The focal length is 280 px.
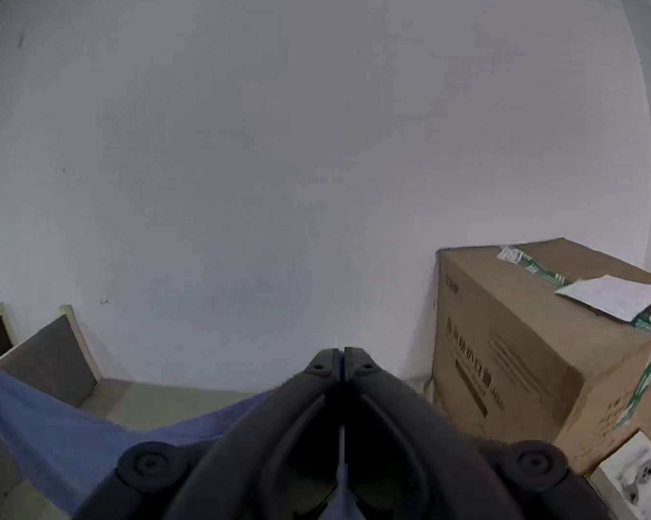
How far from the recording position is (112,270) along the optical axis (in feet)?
2.750

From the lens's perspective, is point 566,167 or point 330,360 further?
point 566,167

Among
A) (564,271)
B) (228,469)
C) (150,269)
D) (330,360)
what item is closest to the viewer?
(228,469)

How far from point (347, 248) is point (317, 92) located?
0.460 m

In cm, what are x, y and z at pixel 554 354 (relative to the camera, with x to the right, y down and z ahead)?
(33.1, 14.8, 29.7)

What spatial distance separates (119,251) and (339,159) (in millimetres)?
828

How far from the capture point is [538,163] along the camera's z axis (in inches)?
27.51

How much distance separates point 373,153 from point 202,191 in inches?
20.26

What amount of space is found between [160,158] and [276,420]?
89.9 cm

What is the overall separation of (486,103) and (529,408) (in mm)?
812

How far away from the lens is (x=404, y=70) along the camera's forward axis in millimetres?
637

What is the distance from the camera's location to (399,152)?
719 mm

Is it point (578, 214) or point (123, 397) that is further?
point (123, 397)

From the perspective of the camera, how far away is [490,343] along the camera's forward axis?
49.4 centimetres

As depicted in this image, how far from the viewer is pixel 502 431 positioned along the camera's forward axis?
16.38 inches

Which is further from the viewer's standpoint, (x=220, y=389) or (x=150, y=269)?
(x=220, y=389)

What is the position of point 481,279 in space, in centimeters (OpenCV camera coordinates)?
(36.0, 5.0, 57.3)

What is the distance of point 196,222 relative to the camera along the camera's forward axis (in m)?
0.786

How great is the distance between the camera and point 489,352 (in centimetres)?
49.8

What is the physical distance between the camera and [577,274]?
0.497 metres

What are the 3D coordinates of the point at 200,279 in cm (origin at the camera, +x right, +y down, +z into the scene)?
(-40.7, 6.7, 84.1)

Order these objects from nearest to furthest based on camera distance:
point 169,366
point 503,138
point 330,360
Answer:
point 330,360
point 503,138
point 169,366

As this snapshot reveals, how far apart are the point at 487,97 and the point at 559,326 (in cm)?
69.2
